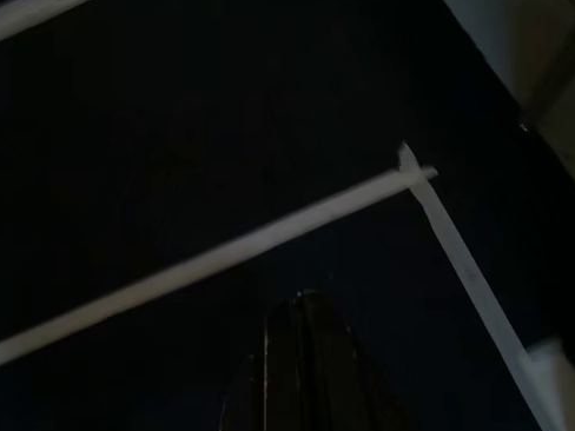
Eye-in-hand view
1. The surface at (369, 396) further away than the surface at (137, 99)? Return JSON.
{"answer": false}
2. In three-dimensional space, how far apart are the surface at (369, 396) and the surface at (361, 266)? In millimeters, please. Return JSON.
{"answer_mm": 403}
3. Find the depth of the surface at (324, 254). In millimeters, please. Return JSON.
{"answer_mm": 481}
4. Let me know whether the surface at (124, 68) is farther from the camera than 300 mm. Return JSON.
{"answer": true}
